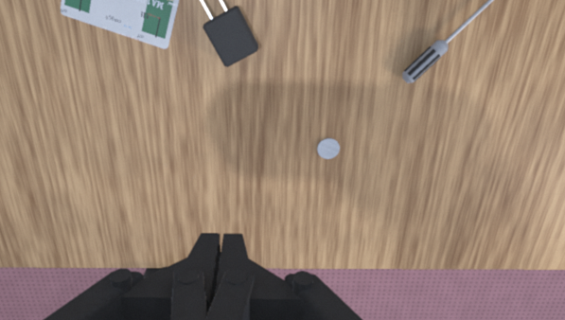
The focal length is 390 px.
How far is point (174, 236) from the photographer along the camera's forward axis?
15.58 inches

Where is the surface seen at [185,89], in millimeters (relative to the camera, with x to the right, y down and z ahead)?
(-83, -60, 331)

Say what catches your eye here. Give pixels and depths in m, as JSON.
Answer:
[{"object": "charger", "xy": [229, 34], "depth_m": 0.293}, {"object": "coin", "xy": [328, 148], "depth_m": 0.358}, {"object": "screwdriver", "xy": [442, 44], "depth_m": 0.313}]

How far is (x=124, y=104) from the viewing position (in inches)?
13.17

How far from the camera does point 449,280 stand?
5.272ft

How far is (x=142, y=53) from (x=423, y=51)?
23.0 cm

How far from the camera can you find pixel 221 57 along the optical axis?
0.301 m

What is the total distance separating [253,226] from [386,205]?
133mm

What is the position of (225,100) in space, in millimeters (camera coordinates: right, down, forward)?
(-49, -51, 337)

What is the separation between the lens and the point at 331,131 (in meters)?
0.353

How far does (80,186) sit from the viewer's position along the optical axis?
36.7 centimetres

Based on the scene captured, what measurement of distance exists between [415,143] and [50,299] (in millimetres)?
1721

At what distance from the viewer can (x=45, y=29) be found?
0.305m

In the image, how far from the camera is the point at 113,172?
0.362 meters
